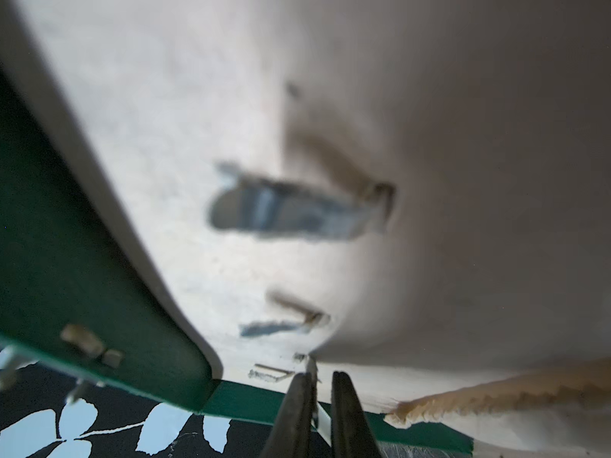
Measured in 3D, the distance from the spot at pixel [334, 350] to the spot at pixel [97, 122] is 8.0 cm.
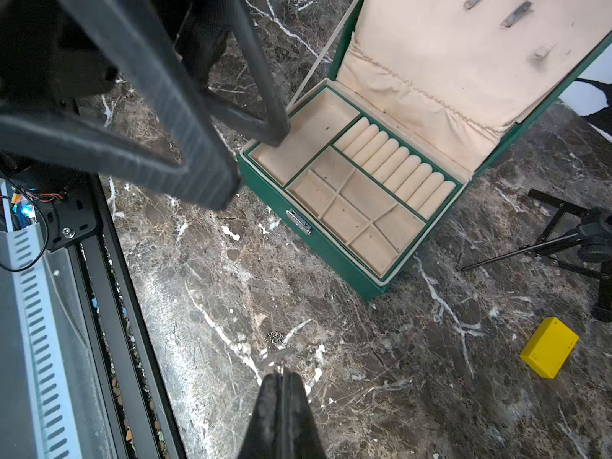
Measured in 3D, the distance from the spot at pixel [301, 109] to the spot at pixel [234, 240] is 18.8 cm.
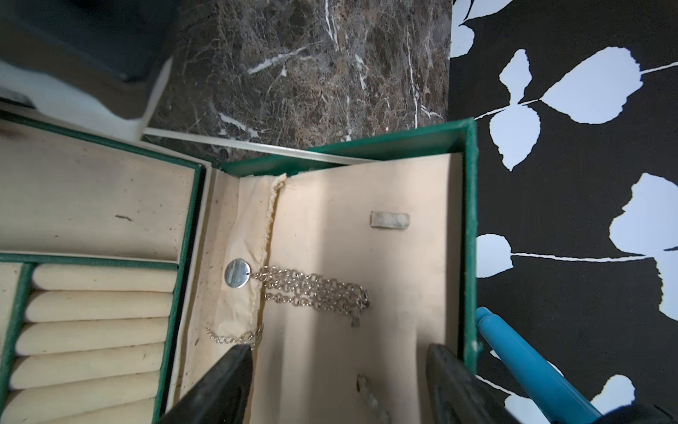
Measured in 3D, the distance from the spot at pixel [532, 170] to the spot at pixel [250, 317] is 43.3 cm.
